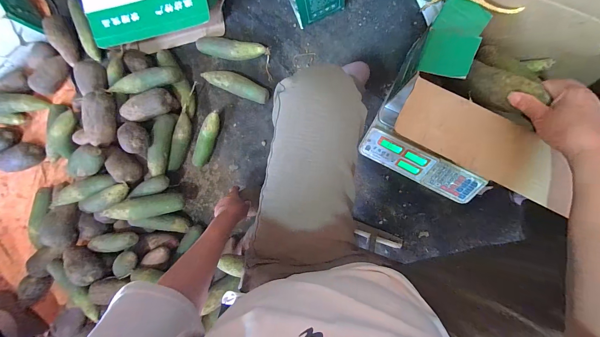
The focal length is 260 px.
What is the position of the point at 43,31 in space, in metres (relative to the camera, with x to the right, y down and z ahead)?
(-0.769, -0.410, 0.776)

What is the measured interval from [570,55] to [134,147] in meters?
0.916

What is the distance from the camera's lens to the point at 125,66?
75.4cm

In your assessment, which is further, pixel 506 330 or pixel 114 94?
pixel 114 94

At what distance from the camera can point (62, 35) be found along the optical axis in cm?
79.5

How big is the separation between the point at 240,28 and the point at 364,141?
0.497 metres

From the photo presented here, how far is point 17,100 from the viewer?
0.817 m

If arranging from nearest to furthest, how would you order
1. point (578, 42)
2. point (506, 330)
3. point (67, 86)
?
point (506, 330)
point (578, 42)
point (67, 86)

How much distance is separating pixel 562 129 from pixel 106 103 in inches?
36.94

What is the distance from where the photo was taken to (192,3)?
2.263ft

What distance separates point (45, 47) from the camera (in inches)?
31.57

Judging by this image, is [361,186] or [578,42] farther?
[361,186]

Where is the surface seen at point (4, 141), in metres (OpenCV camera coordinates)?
(-0.927, -0.086, 0.812)

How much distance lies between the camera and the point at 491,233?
0.692 metres

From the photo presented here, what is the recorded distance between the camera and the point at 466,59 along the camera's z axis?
0.373 metres

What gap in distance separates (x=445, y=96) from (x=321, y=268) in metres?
0.316

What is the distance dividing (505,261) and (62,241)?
1.087 meters

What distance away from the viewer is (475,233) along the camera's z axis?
0.705 metres

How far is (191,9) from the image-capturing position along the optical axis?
696 millimetres

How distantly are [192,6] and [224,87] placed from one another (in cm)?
21.8

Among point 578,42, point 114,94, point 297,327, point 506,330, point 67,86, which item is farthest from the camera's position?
point 67,86

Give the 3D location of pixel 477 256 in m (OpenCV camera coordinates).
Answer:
(0.308, 0.153, 0.451)

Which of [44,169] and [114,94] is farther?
[44,169]
